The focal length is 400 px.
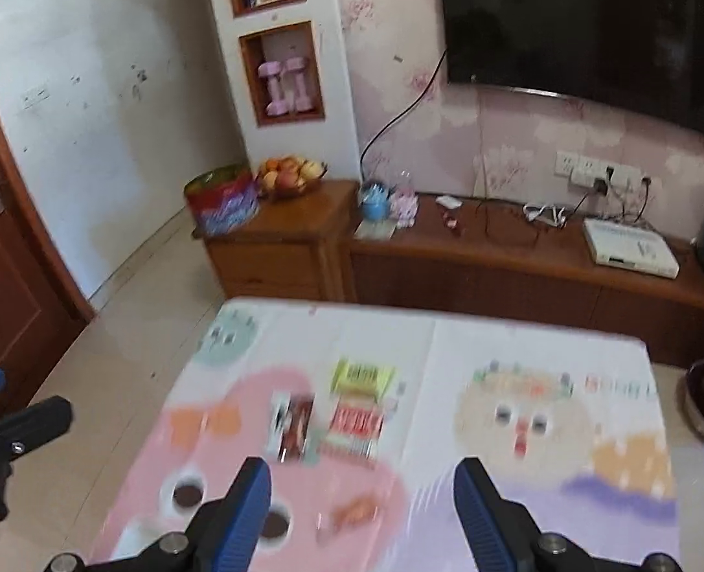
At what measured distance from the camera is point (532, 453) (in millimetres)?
371

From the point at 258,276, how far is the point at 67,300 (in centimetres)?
132.4

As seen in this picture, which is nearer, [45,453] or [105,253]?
[45,453]

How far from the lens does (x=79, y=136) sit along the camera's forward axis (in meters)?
1.695

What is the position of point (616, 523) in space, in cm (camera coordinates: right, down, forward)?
(27.6, 22.8, 28.4)

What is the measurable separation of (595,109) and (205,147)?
252.6cm

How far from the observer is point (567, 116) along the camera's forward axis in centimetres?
115.6

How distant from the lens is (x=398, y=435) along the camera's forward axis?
1.359ft

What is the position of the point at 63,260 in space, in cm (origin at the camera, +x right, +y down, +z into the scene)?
(-153.8, -22.0, 172.7)

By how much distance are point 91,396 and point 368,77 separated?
1714 mm

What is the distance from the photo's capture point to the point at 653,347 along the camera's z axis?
1.115m

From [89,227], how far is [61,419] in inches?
88.21

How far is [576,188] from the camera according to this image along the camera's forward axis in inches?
50.94

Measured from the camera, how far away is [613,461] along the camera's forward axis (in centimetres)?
34.0

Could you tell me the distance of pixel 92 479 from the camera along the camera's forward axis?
1101 mm

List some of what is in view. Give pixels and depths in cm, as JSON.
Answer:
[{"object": "small orange snack", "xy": [354, 512], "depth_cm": 34.9}]

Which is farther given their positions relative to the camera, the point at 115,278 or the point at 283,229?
the point at 115,278

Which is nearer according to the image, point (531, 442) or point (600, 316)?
point (531, 442)
